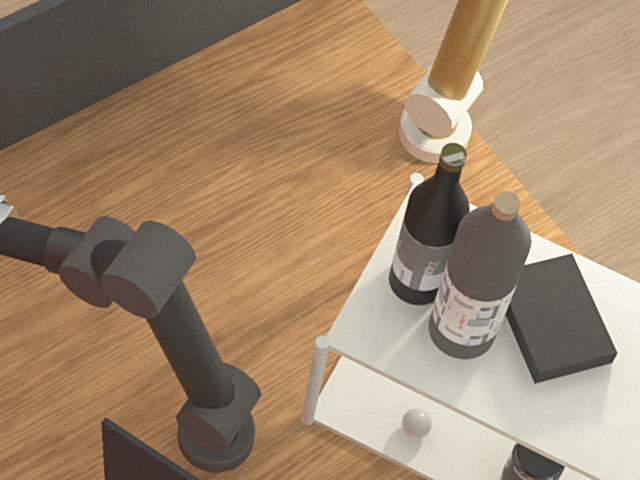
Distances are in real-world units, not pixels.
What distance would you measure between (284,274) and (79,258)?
0.43 m

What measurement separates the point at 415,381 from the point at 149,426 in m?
0.41

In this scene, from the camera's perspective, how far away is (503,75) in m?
3.40

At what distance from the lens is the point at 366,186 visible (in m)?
2.51

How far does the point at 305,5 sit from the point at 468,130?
0.36 meters

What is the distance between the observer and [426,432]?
226.5cm

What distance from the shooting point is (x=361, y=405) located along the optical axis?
2.31 metres

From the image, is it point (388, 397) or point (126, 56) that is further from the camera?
point (126, 56)

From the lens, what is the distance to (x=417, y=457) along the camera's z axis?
7.468ft

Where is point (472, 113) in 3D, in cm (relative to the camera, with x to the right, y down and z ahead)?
(30.9, -25.6, 334.0)

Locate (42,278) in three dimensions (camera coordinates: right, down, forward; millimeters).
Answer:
(-400, 56, 2378)

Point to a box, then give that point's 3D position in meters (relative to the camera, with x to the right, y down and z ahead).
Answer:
(558, 321), at (0.305, 0.104, 2.110)

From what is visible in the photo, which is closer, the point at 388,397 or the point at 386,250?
the point at 386,250

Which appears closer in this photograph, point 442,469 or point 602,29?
point 442,469

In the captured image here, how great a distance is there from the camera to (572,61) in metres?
3.43

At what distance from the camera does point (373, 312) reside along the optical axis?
2.13 meters

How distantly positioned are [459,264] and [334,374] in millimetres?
447

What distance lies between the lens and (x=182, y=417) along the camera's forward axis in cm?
216.1
